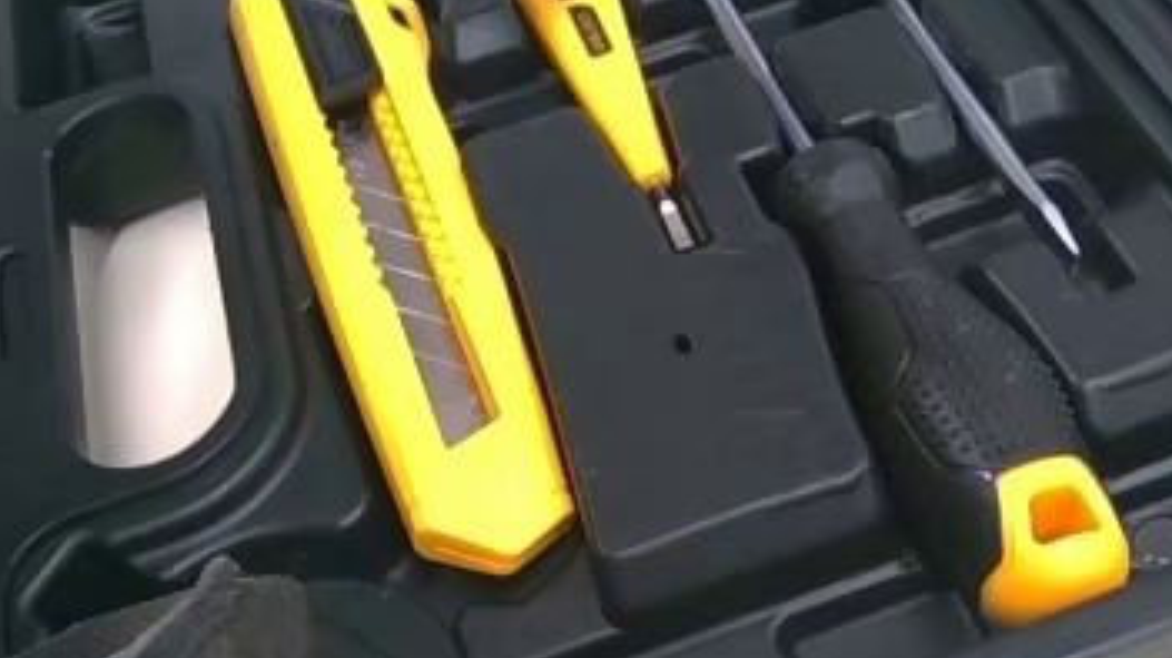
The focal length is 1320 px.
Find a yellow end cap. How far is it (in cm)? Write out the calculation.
Location: (1030, 572)
Opposite edges: (1005, 474), (1072, 609)
Size in the image = √((1072 - 1005)² + (609 - 474)²) = 151 px
Physical size ≈ 1.8 cm
Distance from the camera = focal length · physical size / size in the image = 1320 · 1.8 / 151 = 15.7 cm
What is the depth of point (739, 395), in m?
0.179
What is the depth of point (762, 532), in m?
0.169
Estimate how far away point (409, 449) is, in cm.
17.7
